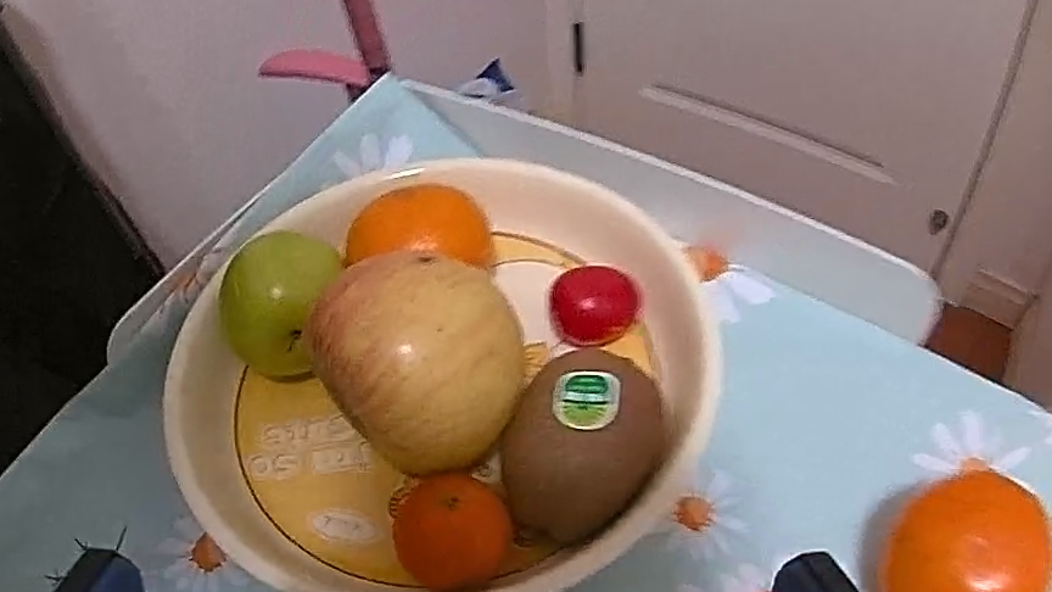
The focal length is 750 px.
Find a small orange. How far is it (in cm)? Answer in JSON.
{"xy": [432, 218], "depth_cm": 27.9}
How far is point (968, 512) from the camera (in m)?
0.179
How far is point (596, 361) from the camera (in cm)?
23.6
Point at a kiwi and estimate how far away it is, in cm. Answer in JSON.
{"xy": [587, 428], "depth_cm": 22.1}
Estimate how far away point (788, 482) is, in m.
0.244
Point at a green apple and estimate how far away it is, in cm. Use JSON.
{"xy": [269, 284], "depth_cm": 26.4}
